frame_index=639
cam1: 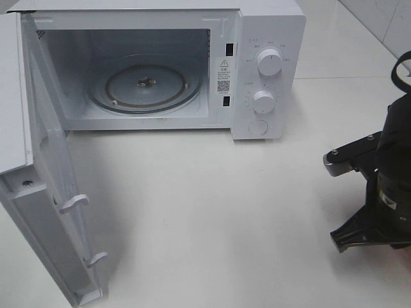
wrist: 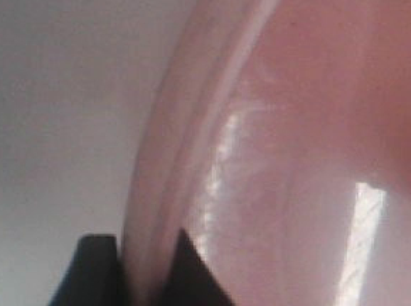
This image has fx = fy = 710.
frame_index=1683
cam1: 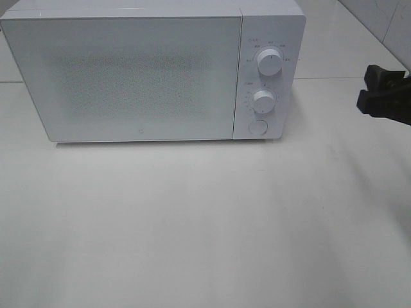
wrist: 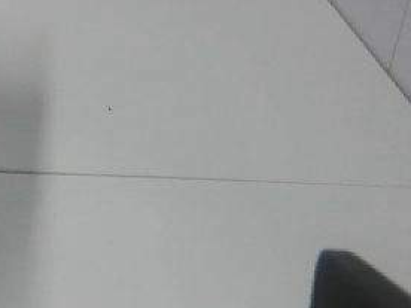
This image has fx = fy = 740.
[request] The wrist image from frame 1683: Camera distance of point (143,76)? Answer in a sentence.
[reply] Its depth is about 65.6 centimeters.
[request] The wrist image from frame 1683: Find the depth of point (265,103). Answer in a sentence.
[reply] I'd estimate 64.2 centimeters.
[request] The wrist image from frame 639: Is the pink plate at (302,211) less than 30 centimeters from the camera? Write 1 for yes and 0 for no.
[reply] 1
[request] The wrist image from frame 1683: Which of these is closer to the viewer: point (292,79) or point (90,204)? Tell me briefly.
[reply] Should be point (90,204).
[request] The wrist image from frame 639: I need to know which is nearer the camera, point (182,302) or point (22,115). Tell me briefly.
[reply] Closer: point (182,302)
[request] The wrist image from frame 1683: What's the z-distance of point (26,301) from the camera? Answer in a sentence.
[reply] Its depth is about 40.9 centimeters.
